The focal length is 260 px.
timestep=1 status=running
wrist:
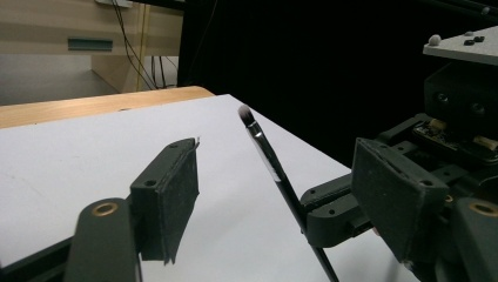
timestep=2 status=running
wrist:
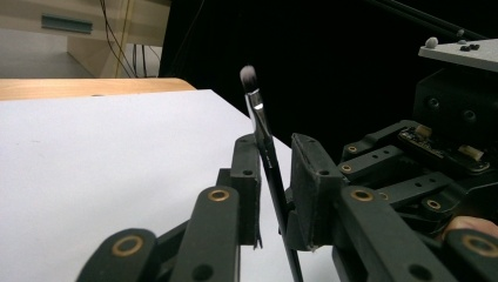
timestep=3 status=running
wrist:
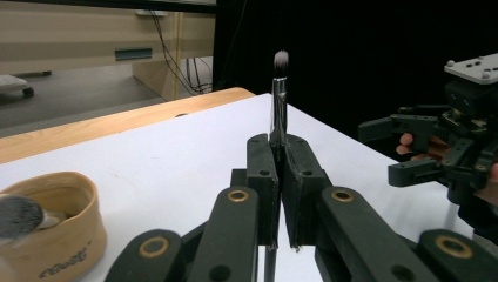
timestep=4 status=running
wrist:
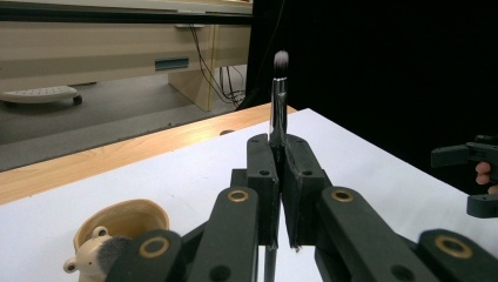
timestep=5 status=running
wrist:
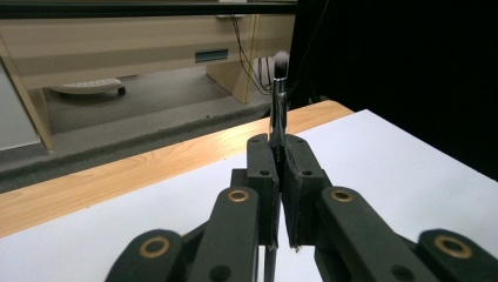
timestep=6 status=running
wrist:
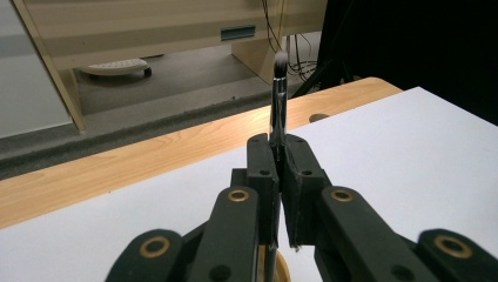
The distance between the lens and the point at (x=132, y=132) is 1287 millimetres.
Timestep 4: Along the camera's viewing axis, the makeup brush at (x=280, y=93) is 92 millimetres out.
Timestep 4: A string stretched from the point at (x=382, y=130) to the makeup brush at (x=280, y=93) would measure 1288 millimetres.
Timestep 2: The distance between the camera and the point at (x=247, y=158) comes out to 87 millimetres.
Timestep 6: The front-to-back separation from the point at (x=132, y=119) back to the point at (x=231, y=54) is 712 millimetres.
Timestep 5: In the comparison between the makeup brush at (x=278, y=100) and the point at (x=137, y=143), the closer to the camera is the makeup brush at (x=278, y=100).
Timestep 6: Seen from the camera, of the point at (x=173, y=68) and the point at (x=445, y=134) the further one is the point at (x=173, y=68).
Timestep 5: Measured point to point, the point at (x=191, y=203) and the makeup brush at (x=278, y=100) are 283 millimetres apart.
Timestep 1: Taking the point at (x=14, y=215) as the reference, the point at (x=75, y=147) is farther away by 97 millimetres.
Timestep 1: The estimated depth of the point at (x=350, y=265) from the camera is 303 millimetres.
